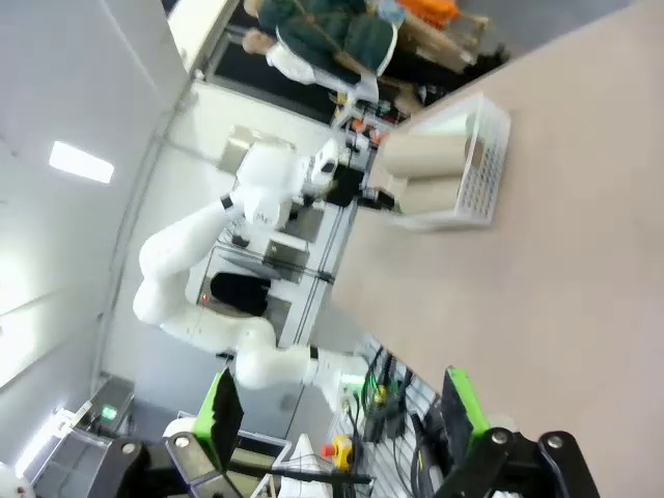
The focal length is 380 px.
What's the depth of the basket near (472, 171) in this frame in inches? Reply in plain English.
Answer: It's roughly 20.1 inches from the lens.
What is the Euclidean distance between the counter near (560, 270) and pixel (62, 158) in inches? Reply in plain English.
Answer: approx 105.9 inches
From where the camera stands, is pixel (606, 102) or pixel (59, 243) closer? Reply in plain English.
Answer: Pixel (606, 102) is nearer the lens.
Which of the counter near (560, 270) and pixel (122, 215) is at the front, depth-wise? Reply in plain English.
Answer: The counter near (560, 270) is closer.
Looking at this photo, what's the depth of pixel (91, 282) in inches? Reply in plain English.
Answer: About 119.3 inches.
